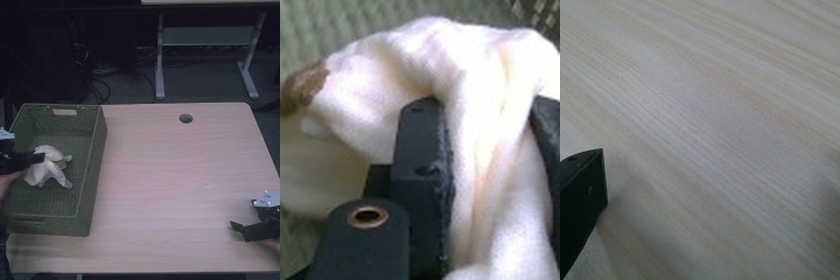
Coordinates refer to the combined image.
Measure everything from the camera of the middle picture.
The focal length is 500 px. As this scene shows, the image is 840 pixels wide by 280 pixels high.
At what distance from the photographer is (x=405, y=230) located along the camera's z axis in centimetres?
7.0

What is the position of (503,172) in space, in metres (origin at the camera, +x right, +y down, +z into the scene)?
(0.015, 0.006, 0.092)

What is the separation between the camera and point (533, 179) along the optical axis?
0.298ft

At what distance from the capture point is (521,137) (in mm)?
99

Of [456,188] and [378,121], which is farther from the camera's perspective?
[378,121]

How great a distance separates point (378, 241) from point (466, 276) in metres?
0.018

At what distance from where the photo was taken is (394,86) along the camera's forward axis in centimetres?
13.7

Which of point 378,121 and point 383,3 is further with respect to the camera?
point 383,3

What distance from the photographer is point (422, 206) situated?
0.258ft

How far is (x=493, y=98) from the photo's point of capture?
105 mm

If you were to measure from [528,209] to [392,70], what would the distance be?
68mm

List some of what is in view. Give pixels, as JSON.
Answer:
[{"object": "cloth", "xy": [461, 68]}]

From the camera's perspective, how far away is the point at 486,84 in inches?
4.22

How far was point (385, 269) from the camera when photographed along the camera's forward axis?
62mm

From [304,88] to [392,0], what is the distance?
0.555 ft

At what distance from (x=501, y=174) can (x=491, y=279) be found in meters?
0.021

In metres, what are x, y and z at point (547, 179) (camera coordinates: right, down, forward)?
(0.023, 0.007, 0.091)

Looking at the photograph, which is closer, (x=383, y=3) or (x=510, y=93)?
(x=510, y=93)
